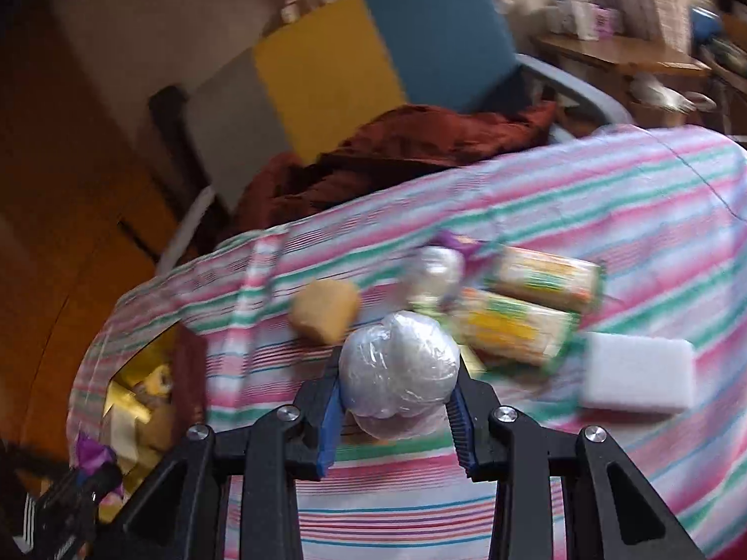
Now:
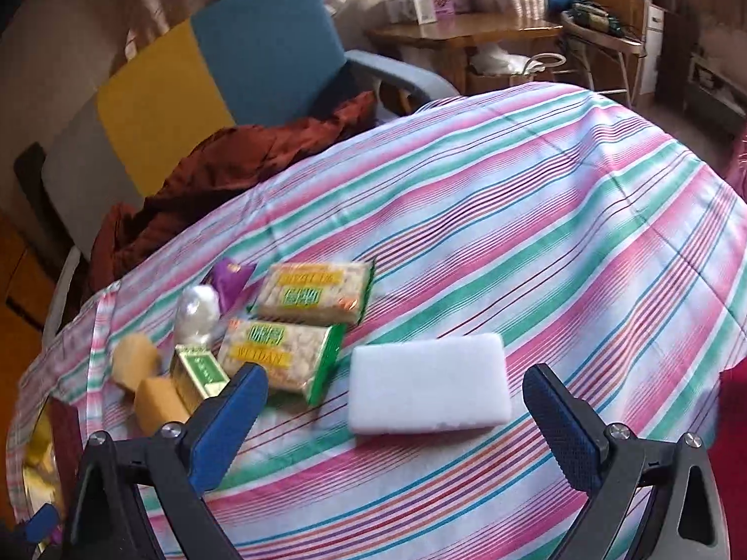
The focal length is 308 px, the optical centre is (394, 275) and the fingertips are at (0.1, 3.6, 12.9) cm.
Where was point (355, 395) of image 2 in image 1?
[593, 373]
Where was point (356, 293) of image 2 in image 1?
[590, 288]
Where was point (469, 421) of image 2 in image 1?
[670, 405]
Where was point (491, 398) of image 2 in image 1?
[684, 389]
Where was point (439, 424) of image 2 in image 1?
[653, 405]
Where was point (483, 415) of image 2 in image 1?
[678, 403]
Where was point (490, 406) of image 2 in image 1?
[683, 395]
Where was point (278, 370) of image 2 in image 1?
[519, 341]
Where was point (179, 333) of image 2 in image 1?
[410, 289]
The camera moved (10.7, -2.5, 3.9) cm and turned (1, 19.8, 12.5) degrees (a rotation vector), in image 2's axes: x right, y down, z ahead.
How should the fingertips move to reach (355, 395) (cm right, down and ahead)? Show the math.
Match in image 1: (593, 373)
Lens distortion: too large to triangulate
Estimated depth ≈ 17.6 cm
Right of the camera ≈ -2.4 cm
Down from the camera ≈ 7.3 cm
From the fingertips = (right, down, depth) - fingertips = (-2.4, 7.3, 17.6) - (0.1, 3.6, 12.9) = (-2.5, 3.7, 4.7) cm
Between the fingers? no
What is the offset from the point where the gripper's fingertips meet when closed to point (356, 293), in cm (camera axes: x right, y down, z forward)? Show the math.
Match in image 1: (590, 288)
Lens distortion: too large to triangulate
Estimated depth ≈ 22.2 cm
Right of the camera = (x - centre x) * depth / focal length = (356 - 394) * 22.2 / 308 = -2.7 cm
Down from the camera = (y - centre y) * depth / focal length = (293 - 275) * 22.2 / 308 = 1.3 cm
From the fingertips = (right, down, depth) - fingertips = (-2.7, 1.3, 22.2) - (0.1, 3.6, 12.9) = (-2.8, -2.3, 9.3) cm
Between the fingers? no
